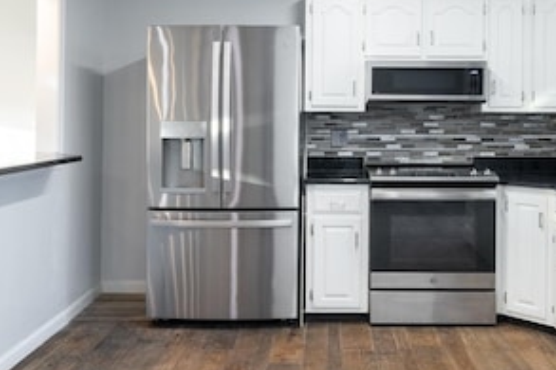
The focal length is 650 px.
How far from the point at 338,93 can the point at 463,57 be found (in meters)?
0.86

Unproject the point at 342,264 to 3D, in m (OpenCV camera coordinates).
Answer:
(0.42, 0.49, 4.17)

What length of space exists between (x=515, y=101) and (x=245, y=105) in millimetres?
1757

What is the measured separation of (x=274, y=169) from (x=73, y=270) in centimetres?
145

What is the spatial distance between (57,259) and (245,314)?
1167 millimetres

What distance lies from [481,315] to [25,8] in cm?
390

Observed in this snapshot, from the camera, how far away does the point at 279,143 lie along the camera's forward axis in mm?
4047

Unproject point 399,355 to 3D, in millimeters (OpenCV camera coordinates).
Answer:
(668, 910, 3615)

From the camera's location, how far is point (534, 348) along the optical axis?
3647mm

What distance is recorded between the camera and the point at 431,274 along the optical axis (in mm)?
4052

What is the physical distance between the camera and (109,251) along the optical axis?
4.94m

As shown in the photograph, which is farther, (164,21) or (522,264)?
(164,21)

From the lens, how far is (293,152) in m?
4.05

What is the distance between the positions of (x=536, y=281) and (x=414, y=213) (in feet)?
2.70

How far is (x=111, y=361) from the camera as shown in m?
3.68

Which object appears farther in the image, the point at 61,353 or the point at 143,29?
the point at 143,29

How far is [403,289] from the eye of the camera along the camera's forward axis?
4.09m

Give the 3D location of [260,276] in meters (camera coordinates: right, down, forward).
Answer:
(-0.09, 0.54, 4.14)

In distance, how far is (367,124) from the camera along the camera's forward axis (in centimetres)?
461

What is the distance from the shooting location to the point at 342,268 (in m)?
4.17

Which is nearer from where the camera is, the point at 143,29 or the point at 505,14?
the point at 505,14
